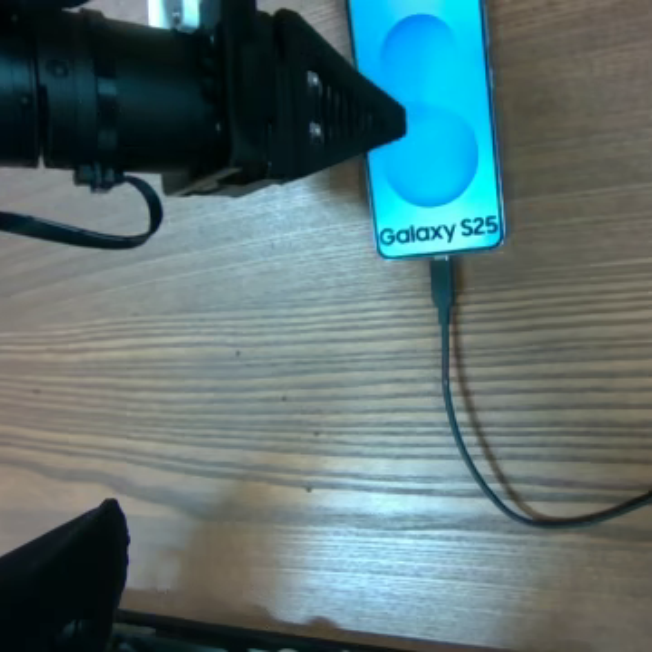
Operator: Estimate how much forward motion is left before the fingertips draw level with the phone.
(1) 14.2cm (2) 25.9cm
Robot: 2
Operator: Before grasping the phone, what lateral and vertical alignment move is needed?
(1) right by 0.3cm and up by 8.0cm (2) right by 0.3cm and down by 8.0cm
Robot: 1
